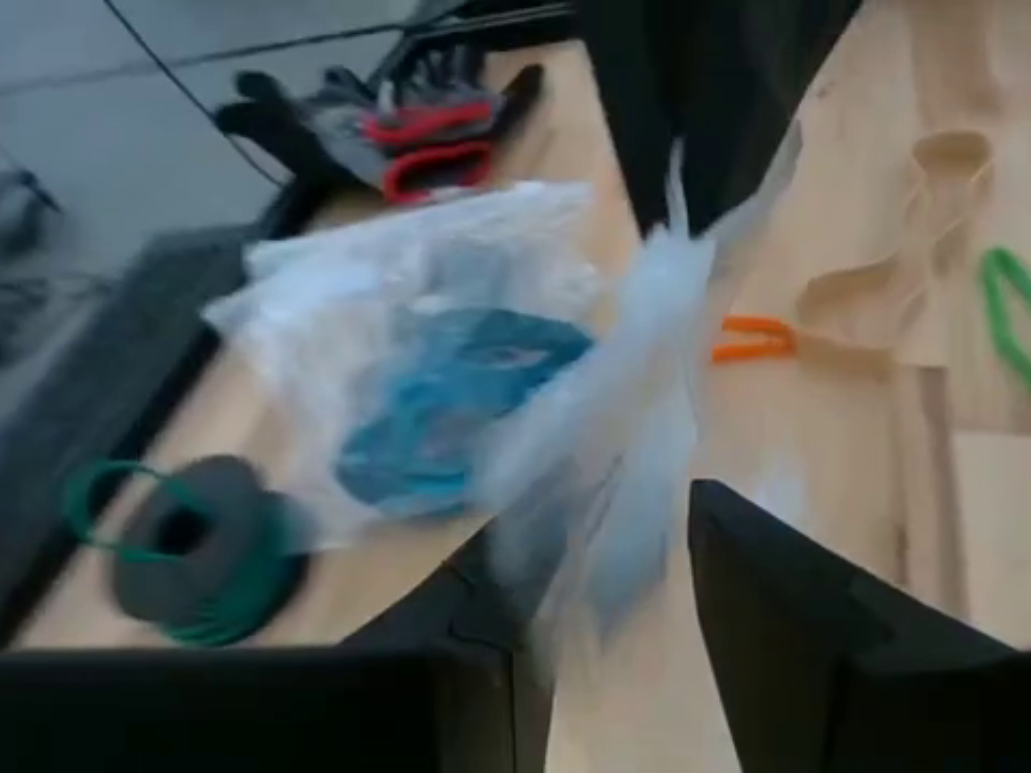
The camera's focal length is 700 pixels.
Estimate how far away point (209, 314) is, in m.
0.36
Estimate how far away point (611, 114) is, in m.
0.12
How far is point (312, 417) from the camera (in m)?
0.33
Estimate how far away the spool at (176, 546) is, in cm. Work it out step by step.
True size ≈ 6.6 cm
Opposite edges: (110, 585), (269, 492)
Apparent size = √((269 − 110)² + (585 − 492)²) = 184 px
Distance = focal length × true size ÷ apparent size = 700 × 6.6 ÷ 184 = 25.1 cm
